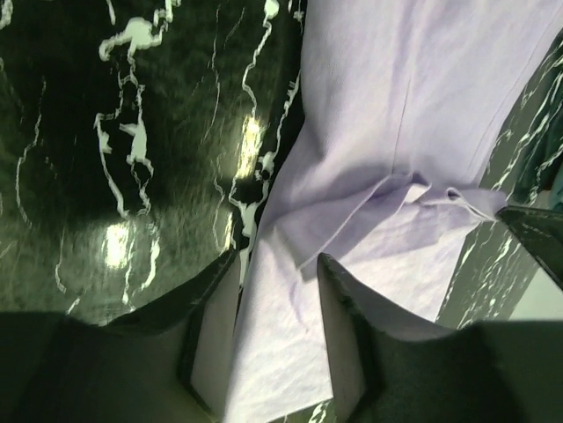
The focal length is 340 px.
d(the surface at 398,403, the surface at 407,92):
18.8 centimeters
distance from camera to the surface at 199,300:
8.9 centimeters
line length the surface at 527,169 to the surface at 302,356:
34.6 centimeters
the surface at 234,247 z distance from camera:
19.0 centimeters
the surface at 234,247 to the surface at 199,300 dist:
10.1 centimeters
the surface at 407,92 camera range:
20.2 centimeters
the surface at 398,403 distance from lens:
5.5 centimeters
camera-to-surface at 527,169 distance:
39.9 centimeters
